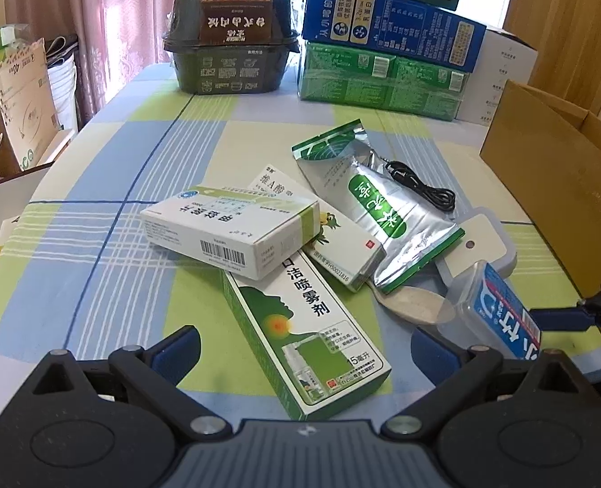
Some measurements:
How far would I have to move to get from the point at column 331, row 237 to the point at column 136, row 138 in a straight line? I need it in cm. approximately 28.7 centimeters
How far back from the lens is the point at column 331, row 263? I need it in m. approximately 0.232 meters
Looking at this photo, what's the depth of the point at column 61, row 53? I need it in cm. approximately 88.4 centimeters
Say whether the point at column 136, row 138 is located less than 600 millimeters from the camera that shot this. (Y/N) Y
